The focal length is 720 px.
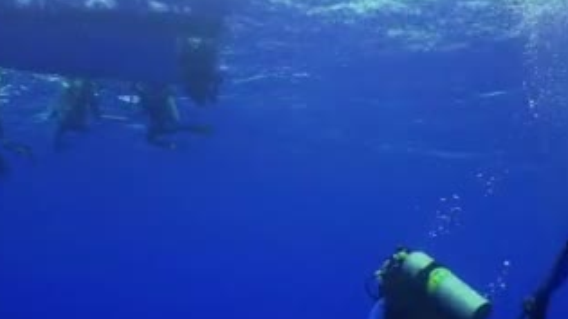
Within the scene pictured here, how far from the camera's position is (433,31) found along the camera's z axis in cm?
1942

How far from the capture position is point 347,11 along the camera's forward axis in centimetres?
1816

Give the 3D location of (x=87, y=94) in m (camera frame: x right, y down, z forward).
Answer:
(-4.59, -1.51, 16.97)

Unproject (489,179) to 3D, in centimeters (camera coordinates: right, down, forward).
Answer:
(1166, 115, 4067)

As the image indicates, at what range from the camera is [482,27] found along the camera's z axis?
18998 millimetres

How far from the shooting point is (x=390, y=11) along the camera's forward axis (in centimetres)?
1808

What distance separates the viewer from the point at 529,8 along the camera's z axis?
17.5 metres

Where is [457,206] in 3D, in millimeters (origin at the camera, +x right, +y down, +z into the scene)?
(12448, 3396, 51485)

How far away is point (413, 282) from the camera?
708cm

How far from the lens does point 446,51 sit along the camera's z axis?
20.9 m

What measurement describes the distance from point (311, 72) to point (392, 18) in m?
5.19

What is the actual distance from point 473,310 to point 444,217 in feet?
174

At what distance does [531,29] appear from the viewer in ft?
62.2

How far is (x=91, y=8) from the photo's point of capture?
55.1 ft
